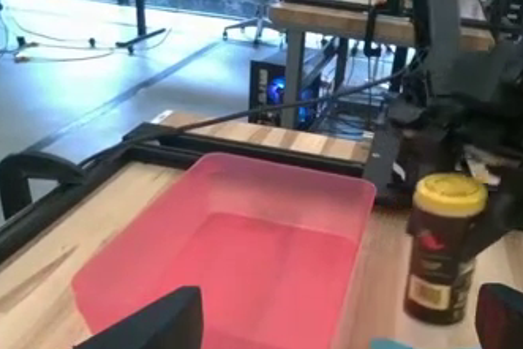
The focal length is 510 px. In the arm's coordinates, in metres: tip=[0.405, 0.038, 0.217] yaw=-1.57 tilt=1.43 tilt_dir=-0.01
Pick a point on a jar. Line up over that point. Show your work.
Jar: pixel (441, 248)
Where the gripper would land: below the image
Gap right in the image ~ 0.099 m
Gap up in the image ~ 0.231 m
Image right, in the arm's axes = (cos(yaw), sin(yaw)) = (cos(-1.57), sin(-1.57)) = (0.001, -1.000)
Image up, in the arm's axes = (-sin(yaw), cos(yaw)) = (1.000, 0.001)
Move = gap right * image right + gap up * image up = 0.099 * (0.001, -1.000) + 0.231 * (1.000, 0.001) = (0.231, -0.099) m
Goal = tip + move = (0.405, 0.038) + (0.231, -0.099) = (0.636, -0.061) m
Distance to move = sqrt(0.231**2 + (-0.099)**2) = 0.251 m
Lined up already (within 0.02 m)? 0.251 >= 0.02, so no
